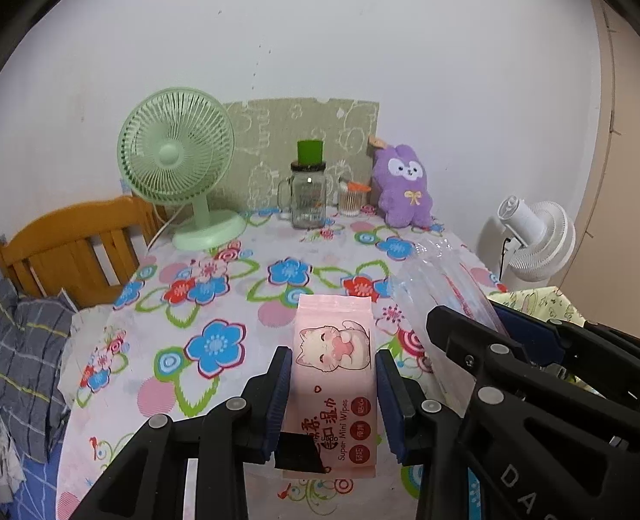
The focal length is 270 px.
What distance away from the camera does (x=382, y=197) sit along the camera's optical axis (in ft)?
1.956

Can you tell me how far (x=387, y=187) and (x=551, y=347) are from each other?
0.552 meters

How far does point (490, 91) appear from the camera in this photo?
1.806 ft

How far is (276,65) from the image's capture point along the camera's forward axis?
0.487 meters

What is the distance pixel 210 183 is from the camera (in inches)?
17.05

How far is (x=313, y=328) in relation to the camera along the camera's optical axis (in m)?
0.125

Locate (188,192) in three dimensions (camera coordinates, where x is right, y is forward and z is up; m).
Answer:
(-0.232, 0.419, 0.124)

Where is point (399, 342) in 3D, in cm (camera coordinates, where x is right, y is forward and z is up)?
(10.1, 31.3, -10.4)

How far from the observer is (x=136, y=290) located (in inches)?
15.58

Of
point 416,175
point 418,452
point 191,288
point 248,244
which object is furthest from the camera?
point 416,175

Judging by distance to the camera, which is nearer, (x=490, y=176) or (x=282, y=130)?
(x=282, y=130)

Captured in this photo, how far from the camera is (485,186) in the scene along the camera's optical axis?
28.62 inches

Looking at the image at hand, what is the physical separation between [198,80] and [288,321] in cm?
57.2

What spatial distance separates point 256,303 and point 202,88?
514 millimetres

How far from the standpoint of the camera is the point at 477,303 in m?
0.107

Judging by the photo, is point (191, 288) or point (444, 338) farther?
point (191, 288)

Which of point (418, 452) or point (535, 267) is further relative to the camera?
point (535, 267)

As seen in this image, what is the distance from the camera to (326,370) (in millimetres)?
110

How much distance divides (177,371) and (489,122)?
0.948m

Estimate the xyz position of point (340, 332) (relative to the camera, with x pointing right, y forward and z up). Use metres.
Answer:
(0.010, 0.123, -0.035)

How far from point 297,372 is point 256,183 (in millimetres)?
603

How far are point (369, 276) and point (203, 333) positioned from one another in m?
0.272

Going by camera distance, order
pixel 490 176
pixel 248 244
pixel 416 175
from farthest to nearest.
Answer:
pixel 490 176 → pixel 416 175 → pixel 248 244
